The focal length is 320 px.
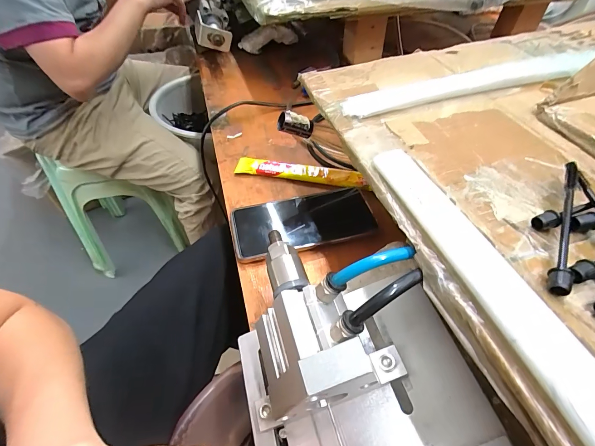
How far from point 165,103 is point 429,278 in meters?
1.02

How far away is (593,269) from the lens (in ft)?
0.54

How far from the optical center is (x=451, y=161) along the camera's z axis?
0.24 metres

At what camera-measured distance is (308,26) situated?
0.68 m

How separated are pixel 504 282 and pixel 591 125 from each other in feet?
0.60

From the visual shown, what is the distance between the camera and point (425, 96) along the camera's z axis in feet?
0.97

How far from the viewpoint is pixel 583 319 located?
155 mm

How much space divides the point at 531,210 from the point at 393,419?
16.3 centimetres

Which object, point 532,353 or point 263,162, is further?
point 263,162

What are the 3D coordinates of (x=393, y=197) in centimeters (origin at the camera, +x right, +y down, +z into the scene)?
(6.5, -1.7, 21.4)

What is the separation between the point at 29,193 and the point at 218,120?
1.03 m

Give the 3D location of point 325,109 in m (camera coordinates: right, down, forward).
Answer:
(0.028, -0.111, 0.309)

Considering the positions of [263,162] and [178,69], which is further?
[178,69]

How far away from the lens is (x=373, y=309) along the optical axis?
181mm

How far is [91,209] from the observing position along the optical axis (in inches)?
55.43

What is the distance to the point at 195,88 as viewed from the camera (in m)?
1.01

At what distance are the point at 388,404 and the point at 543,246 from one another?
0.14m

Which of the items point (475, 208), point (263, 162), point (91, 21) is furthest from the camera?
point (91, 21)

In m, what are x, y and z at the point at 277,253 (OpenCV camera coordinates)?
(-0.016, 0.024, 0.254)

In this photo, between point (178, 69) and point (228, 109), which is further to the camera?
point (178, 69)

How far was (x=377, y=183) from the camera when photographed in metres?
0.23

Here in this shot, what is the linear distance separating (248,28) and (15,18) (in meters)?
0.39

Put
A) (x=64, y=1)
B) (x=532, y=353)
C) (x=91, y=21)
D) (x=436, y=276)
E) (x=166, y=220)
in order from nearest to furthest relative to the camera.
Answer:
1. (x=532, y=353)
2. (x=436, y=276)
3. (x=64, y=1)
4. (x=91, y=21)
5. (x=166, y=220)
